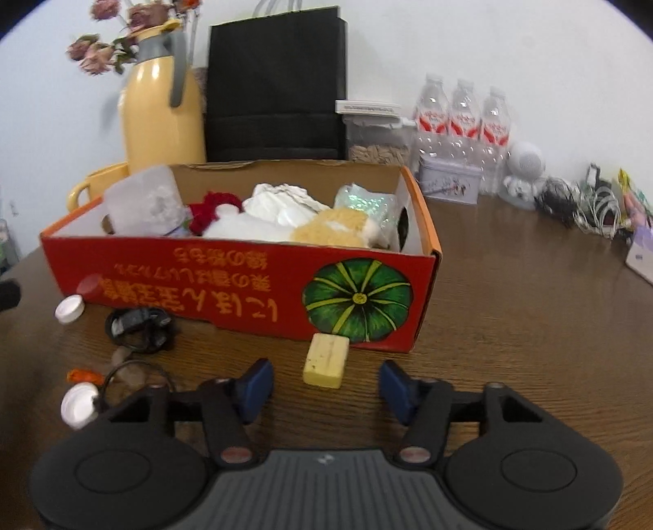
How much more depth does the table seen at 510,310 have than the box seen at 245,277 in centimeters? Round it. Number only.
6
Out of the yellow block seen at 327,361 and the spot at pixel 435,142, which one is the farther away?
spot at pixel 435,142
Need depth of the spot at pixel 357,48 from the camera. In centimeters, please. Round it. Number only.
45
